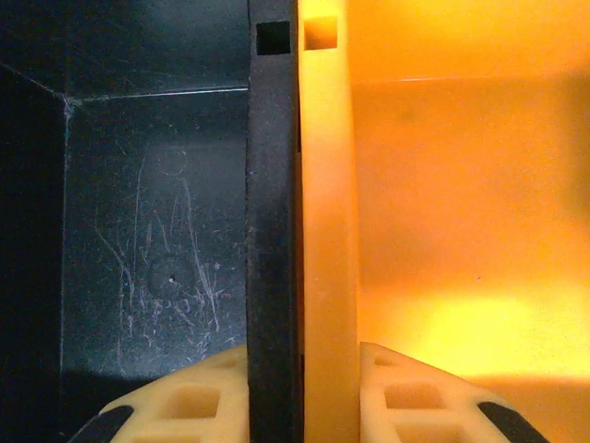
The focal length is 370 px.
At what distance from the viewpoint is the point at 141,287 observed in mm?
156

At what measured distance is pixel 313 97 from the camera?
6.6cm

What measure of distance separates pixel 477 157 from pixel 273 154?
0.09 metres

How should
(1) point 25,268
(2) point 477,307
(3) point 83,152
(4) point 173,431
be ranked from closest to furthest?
(4) point 173,431
(2) point 477,307
(1) point 25,268
(3) point 83,152

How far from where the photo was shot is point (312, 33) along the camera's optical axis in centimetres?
7.0

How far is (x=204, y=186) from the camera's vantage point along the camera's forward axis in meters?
0.16

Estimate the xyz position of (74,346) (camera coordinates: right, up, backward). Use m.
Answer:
(-0.094, -0.053, -0.156)

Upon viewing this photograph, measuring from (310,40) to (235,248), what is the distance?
0.10 m

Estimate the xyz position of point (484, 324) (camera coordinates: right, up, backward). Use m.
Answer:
(0.064, -0.035, -0.121)

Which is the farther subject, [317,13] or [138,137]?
[138,137]

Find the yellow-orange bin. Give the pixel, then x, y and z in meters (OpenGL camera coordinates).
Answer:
(465,185), at (0.060, 0.013, -0.127)

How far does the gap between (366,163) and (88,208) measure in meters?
0.12

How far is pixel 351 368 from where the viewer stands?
0.06 meters

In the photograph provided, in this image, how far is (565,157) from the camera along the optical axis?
0.407 ft

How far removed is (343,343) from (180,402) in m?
0.03

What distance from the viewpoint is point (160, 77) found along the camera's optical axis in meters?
0.15

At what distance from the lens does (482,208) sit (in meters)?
0.13

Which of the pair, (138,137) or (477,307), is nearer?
(477,307)

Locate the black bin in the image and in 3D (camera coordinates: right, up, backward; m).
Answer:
(157, 233), at (-0.059, -0.005, -0.157)
